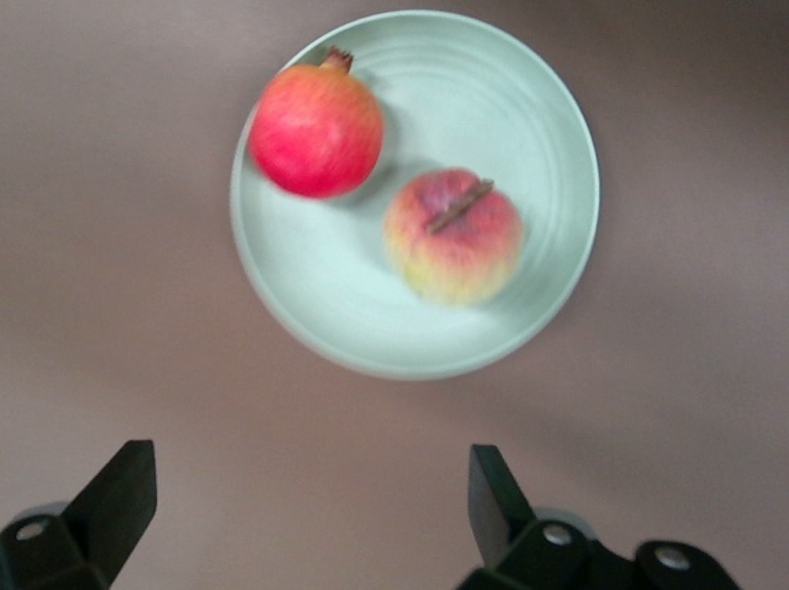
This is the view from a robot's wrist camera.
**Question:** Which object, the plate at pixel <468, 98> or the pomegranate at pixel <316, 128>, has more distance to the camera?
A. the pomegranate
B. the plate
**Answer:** B.

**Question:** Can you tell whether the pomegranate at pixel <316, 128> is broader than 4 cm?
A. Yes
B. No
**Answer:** A.

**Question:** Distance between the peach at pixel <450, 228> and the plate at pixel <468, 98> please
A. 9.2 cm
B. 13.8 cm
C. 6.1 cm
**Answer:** A.

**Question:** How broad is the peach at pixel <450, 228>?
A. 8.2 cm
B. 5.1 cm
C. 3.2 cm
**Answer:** A.

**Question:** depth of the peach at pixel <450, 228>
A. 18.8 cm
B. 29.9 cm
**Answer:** B.

